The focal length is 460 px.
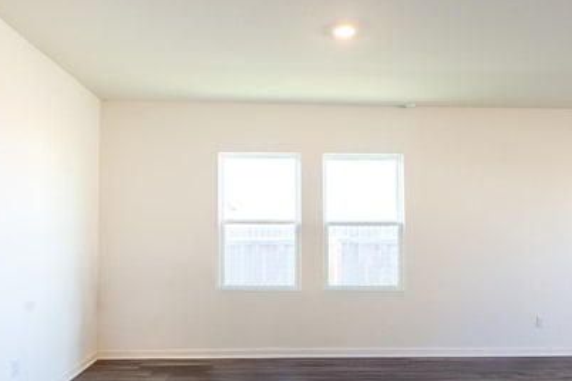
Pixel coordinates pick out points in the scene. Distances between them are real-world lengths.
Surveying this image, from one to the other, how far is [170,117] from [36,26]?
1.77 metres

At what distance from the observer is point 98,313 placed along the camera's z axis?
4.46 m

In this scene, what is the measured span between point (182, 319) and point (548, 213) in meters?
3.90

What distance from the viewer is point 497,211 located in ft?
15.8

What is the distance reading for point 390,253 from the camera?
188 inches

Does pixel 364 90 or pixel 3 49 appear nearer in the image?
pixel 3 49

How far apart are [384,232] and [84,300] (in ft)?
9.89

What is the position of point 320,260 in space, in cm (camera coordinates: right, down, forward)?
(35, 73, 468)

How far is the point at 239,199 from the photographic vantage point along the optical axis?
4.76 metres

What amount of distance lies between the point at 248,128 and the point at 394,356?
2749mm

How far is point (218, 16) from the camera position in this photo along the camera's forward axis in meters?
2.87

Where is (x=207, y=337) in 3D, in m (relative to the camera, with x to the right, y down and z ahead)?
(-0.80, 1.49, 4.53)

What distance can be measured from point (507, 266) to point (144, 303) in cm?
371

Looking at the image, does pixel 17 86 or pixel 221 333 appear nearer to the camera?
pixel 17 86

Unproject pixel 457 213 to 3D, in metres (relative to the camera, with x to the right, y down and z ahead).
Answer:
(1.77, 0.25, 4.79)

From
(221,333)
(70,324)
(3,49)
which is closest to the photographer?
(3,49)

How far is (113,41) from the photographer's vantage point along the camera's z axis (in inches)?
128

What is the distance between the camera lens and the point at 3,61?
9.69 feet

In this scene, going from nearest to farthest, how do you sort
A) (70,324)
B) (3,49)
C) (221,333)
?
(3,49) < (70,324) < (221,333)

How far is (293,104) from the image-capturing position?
4.76m

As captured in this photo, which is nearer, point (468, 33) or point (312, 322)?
point (468, 33)

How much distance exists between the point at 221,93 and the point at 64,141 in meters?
1.43

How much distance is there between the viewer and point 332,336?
4.61 meters
